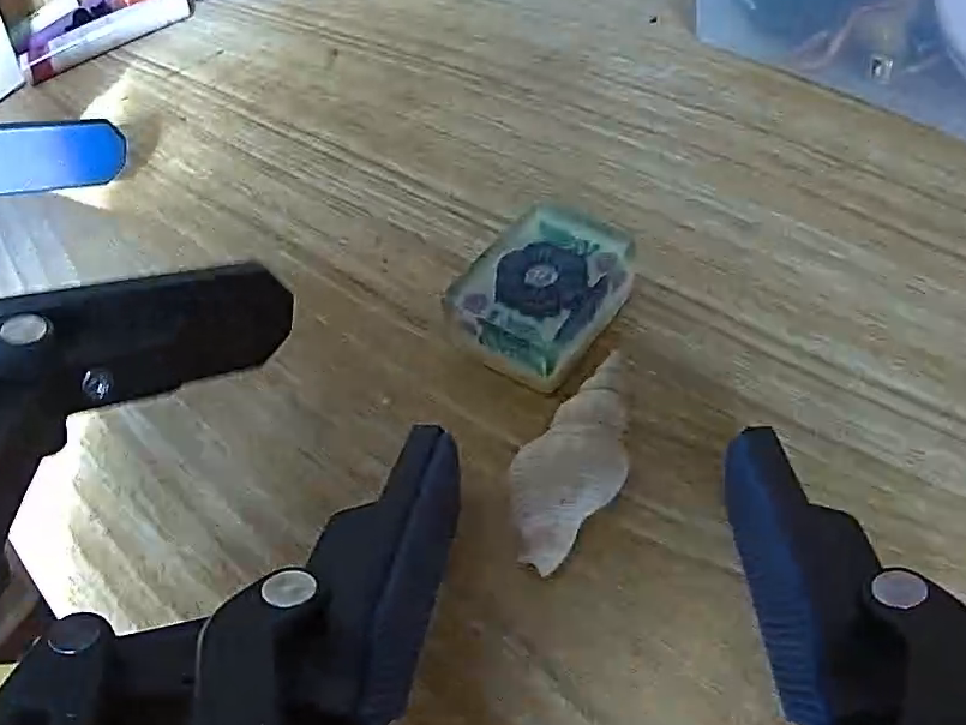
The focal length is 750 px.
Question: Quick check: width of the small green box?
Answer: Roughly 0.029 meters.

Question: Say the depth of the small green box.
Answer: Roughly 0.144 meters.

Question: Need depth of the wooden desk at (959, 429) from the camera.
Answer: Roughly 0.131 meters.

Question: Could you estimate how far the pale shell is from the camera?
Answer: Roughly 0.119 meters.

